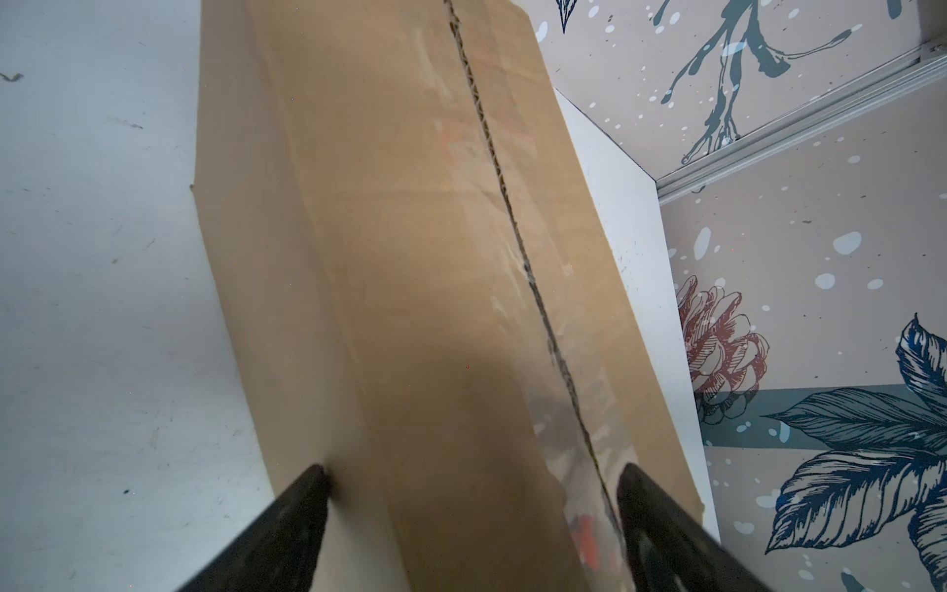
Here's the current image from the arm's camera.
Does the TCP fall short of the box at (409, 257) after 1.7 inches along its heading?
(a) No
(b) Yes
a
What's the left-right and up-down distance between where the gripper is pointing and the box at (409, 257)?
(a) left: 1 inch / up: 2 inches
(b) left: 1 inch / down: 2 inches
a
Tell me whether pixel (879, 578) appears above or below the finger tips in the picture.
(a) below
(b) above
a
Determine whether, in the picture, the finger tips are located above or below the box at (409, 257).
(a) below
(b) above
a
